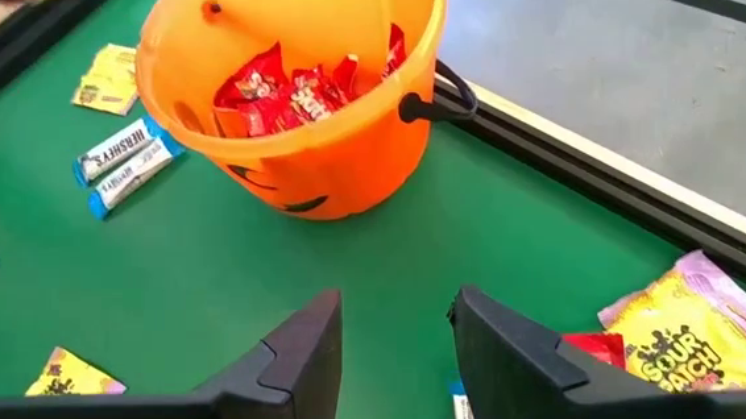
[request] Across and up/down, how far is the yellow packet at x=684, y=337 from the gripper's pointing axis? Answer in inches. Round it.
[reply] 7 in right, 3 in down.
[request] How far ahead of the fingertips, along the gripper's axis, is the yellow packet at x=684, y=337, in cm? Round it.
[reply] 11 cm.
